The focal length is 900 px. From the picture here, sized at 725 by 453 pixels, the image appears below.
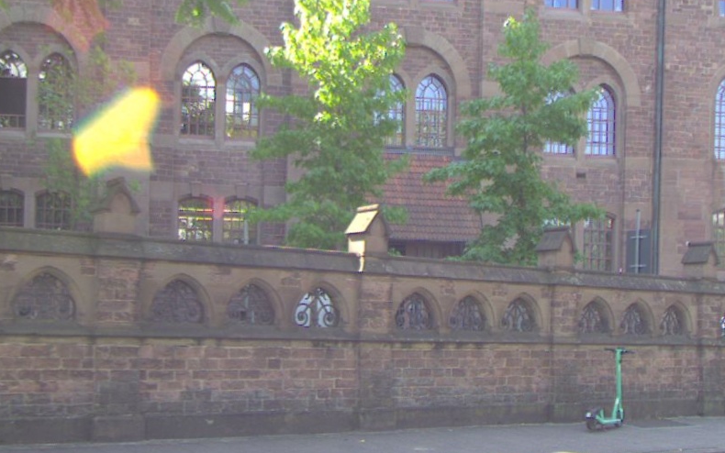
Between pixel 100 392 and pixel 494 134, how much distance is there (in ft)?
27.8

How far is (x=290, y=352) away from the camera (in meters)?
11.2

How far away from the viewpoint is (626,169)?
1038 inches

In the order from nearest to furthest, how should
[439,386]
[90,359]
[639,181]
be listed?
[90,359]
[439,386]
[639,181]

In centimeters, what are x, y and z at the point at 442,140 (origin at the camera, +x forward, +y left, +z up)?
(2568, -219, 225)

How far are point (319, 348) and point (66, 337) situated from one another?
10.8 ft

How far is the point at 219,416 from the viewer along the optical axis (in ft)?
34.8

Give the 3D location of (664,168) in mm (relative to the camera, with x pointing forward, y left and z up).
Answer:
(26388, -8486, 1517)

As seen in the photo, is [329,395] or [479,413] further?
[479,413]

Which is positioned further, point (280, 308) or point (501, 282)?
point (501, 282)

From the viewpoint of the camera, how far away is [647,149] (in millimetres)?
26482

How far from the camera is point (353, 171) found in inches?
540

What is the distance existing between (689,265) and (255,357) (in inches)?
338

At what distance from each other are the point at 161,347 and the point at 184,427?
96 cm

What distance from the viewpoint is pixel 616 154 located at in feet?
86.9

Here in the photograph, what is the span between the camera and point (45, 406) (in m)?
9.50

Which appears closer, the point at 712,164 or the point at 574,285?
the point at 574,285

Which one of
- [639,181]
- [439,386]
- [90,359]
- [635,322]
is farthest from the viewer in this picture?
[639,181]

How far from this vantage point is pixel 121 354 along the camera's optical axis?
992 cm

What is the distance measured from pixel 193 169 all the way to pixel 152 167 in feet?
3.51

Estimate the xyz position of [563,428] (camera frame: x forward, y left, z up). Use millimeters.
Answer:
(12285, -2727, -2656)

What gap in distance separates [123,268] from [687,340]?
33.1 ft

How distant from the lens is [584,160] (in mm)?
26303
